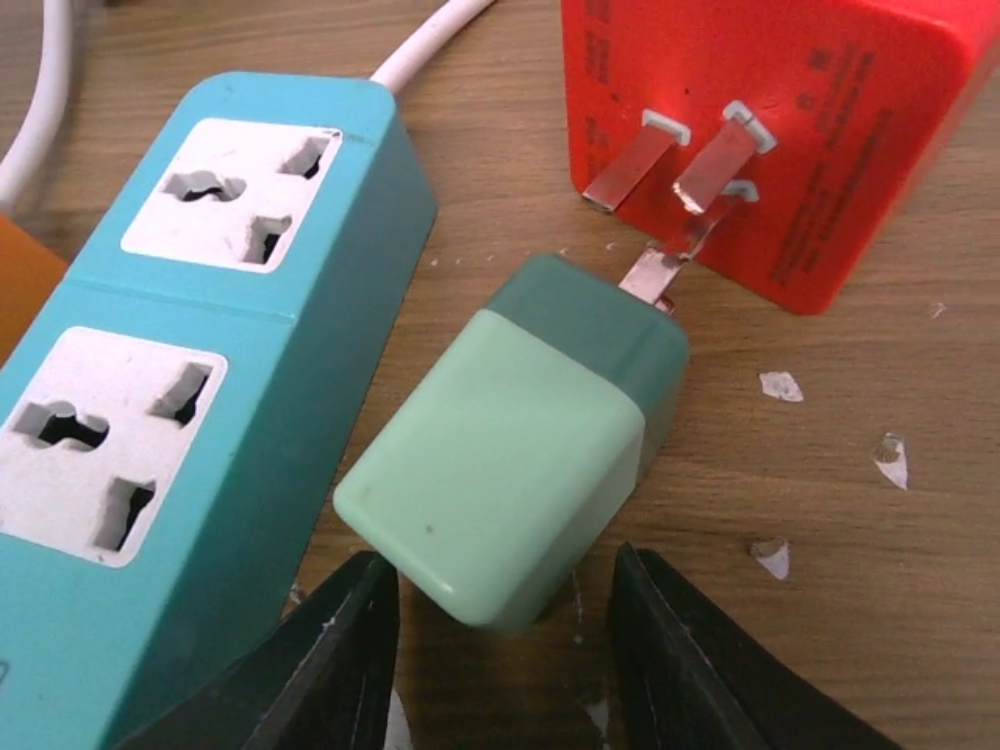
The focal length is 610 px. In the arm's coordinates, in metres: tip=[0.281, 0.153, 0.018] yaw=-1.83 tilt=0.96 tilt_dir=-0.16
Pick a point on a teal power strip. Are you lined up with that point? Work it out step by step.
Teal power strip: at (185, 383)
Spot straight below the gripper: (505, 587)
Error right in the picture ≈ -0.047 m
Error up in the picture ≈ 0.028 m
Picture right, in the arm's axes = (cos(yaw), sin(yaw)) = (cos(-1.83), sin(-1.83)) = (-0.256, -0.967)
Picture up, in the arm's axes = (-sin(yaw), cos(yaw)) = (0.967, -0.256)
Move = error right × picture right + error up × picture up = -0.047 × (-0.256, -0.967) + 0.028 × (0.967, -0.256) = (0.039, 0.038) m
Goal = tip + move = (0.281, 0.153) + (0.039, 0.038) = (0.320, 0.191) m
Length of the move = √(0.039² + 0.038²) = 0.054 m
Lined up (within 0.02 m)? 0.054 ≥ 0.02, so no
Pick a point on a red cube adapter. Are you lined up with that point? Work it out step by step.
Red cube adapter: at (814, 108)
Spot straight below the gripper: (505, 587)
Error right in the picture ≈ 0.049 m
Error up in the picture ≈ 0.056 m
Picture right, in the arm's axes = (cos(yaw), sin(yaw)) = (cos(-1.83), sin(-1.83)) = (-0.256, -0.967)
Picture up, in the arm's axes = (-sin(yaw), cos(yaw)) = (0.967, -0.256)
Move = error right × picture right + error up × picture up = 0.049 × (-0.256, -0.967) + 0.056 × (0.967, -0.256) = (0.042, -0.062) m
Goal = tip + move = (0.281, 0.153) + (0.042, -0.062) = (0.323, 0.091) m
Length of the move = √(0.042² + (-0.062)²) = 0.075 m
Lined up (within 0.02 m)? 0.075 ≥ 0.02, so no
